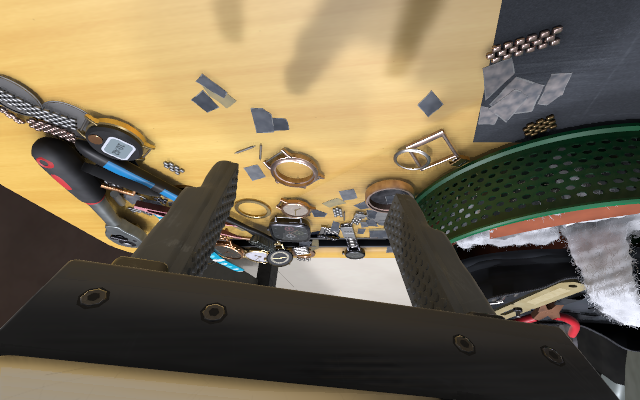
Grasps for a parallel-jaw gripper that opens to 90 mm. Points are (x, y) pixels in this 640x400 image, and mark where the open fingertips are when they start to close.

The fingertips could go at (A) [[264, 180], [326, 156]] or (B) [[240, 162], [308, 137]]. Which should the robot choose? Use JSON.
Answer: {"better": "A", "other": "slips"}

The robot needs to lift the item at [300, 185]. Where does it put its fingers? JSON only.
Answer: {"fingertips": [[258, 179], [331, 154]]}

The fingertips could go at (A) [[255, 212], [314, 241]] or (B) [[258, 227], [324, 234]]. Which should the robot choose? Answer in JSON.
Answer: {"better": "A", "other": "blocked"}

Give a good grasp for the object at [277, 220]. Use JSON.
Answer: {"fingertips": [[257, 217], [324, 223]]}

